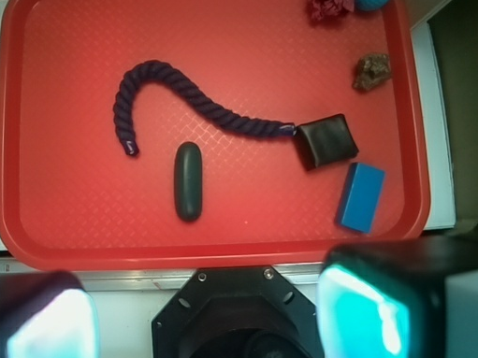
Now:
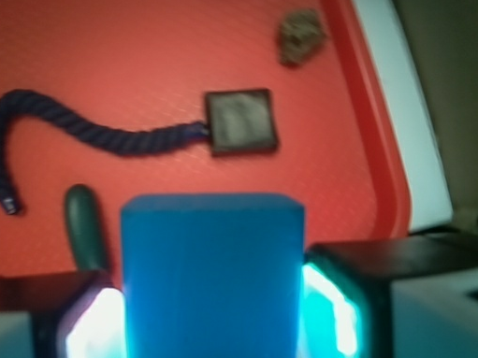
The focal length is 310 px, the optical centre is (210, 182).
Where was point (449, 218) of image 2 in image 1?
[452, 225]
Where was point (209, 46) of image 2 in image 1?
[304, 63]
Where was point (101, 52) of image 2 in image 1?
[223, 49]
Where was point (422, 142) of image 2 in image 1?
[442, 167]
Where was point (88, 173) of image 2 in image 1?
[197, 136]
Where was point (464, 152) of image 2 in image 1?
[471, 178]
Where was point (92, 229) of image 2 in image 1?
[199, 177]
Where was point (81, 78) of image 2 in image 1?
[205, 64]
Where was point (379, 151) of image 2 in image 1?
[413, 165]
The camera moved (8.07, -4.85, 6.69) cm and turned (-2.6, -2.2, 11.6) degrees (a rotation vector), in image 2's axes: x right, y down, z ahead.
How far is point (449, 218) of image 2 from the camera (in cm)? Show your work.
Match in image 1: (452, 225)
Lens distortion: too large to triangulate
Depth ≈ 23.1 cm
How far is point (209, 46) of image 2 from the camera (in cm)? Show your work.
Match in image 1: (304, 63)
Lens distortion: small
Corrected for the turn = (304, 63) rotated by (2.6, 2.2, -11.6) degrees = (291, 27)
Disparity in x = 291 − 209 = 82 px
Pixels from centre = 291 − 210 = 81 px
Depth = (focal length × move right − pixels from centre × move ahead) ÷ disparity = (310 × 8.07 − 81 × 6.69) ÷ 82 = (2501.7 − 541.89) ÷ 82 = 1959.81 ÷ 82 = 23.9 cm
